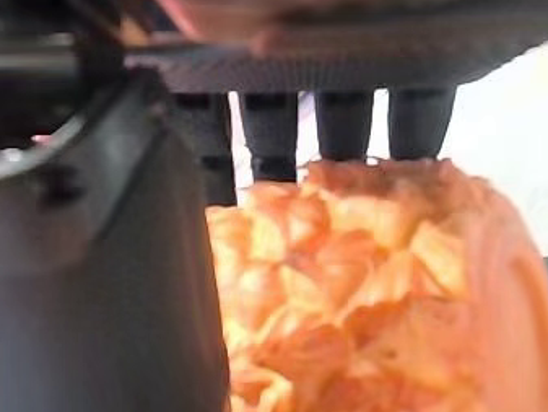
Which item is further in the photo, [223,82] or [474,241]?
[474,241]

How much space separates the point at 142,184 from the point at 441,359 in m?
0.07

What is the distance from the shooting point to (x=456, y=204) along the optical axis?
0.10m

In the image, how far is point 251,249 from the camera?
0.11 meters

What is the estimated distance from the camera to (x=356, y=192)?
106 mm

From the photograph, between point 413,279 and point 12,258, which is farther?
point 413,279

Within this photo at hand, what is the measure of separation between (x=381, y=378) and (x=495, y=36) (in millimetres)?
63

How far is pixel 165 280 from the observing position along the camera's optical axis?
5.7 cm

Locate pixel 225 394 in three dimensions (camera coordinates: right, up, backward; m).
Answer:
(-0.008, -0.030, -0.077)

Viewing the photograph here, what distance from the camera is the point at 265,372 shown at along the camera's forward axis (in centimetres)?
9.3

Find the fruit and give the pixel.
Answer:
(400, 360)

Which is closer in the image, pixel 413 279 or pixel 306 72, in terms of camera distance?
pixel 306 72

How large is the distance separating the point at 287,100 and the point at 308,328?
0.158 ft

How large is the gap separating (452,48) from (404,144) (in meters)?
0.05

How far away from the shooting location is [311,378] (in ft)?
0.30

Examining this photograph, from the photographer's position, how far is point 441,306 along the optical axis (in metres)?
0.09

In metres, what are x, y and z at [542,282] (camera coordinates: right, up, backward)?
(0.060, -0.017, -0.107)

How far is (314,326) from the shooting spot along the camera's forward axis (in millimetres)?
93
